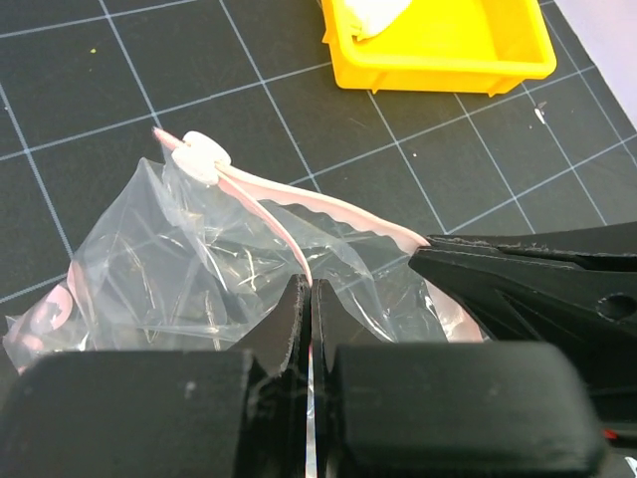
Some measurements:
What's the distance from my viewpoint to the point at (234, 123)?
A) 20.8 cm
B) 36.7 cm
B
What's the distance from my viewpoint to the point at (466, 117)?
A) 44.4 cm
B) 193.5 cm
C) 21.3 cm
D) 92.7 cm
A
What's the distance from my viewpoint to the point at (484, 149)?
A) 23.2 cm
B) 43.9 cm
B
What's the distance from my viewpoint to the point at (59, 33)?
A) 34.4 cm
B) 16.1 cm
A
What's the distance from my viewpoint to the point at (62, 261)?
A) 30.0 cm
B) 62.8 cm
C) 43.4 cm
A
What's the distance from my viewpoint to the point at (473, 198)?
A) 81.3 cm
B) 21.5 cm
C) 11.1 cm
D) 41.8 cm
D
